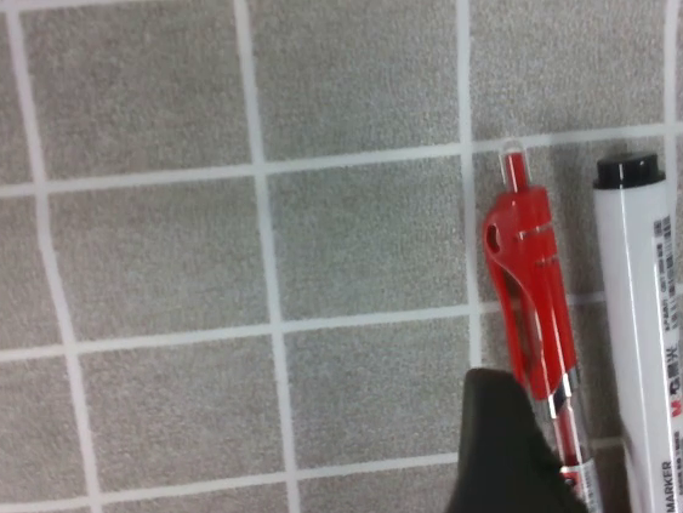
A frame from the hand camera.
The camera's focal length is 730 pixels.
- I'm wondering how far the red pen at (530,291) is from the white board marker at (645,323). Answer in inches.
= 1.1
- Distance of the spot at pixel (73,469) relative to the spot at pixel (462,30)? Answer in inches.
= 5.4
- depth from camera for the spot at pixel (64,189)
Answer in inches.
= 6.5
- Less than 10 inches from the camera: is that where the red pen at (530,291) is?
= yes
